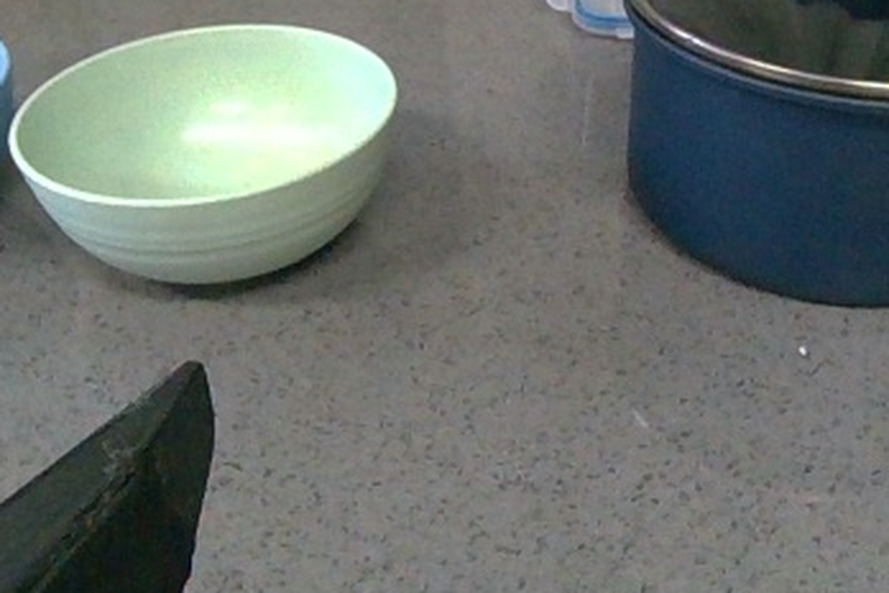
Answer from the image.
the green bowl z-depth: 16 in
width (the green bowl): 5 in
